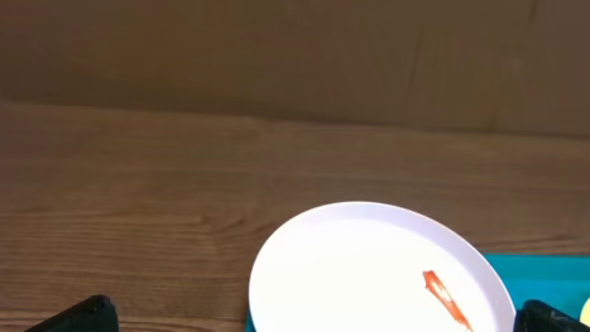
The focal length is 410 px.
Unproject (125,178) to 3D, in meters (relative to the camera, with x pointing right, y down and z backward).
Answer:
(-0.183, 0.014, -0.454)

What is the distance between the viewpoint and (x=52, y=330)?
0.076m

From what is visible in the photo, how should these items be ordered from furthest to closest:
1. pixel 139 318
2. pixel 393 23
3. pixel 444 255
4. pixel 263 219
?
pixel 393 23 > pixel 263 219 > pixel 444 255 > pixel 139 318

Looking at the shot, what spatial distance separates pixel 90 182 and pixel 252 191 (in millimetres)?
170

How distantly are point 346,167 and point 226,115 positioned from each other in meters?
0.216

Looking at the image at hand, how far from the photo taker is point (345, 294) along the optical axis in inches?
11.96

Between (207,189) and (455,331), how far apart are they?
10.88 inches

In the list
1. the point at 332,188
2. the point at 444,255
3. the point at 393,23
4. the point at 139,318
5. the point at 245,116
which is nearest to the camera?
the point at 139,318

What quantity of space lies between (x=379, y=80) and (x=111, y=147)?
36.7 centimetres

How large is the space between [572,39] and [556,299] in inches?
15.84

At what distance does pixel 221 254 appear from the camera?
14.01 inches

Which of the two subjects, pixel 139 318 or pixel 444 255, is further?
pixel 444 255

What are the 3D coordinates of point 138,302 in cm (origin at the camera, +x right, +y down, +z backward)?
(-11.5, 10.1, -30.6)

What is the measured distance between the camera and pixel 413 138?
1.912ft

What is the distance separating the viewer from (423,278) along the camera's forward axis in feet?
1.039

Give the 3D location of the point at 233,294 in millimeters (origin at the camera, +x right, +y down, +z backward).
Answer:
(-47, 99, -316)

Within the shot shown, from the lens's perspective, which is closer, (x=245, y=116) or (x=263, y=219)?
(x=263, y=219)

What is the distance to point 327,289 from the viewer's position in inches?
12.06

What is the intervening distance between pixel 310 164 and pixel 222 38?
21.8 cm

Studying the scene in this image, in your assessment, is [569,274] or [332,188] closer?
[569,274]

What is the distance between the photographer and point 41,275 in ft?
1.068

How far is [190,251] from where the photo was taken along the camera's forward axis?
1.172ft

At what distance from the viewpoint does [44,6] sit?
0.560 meters
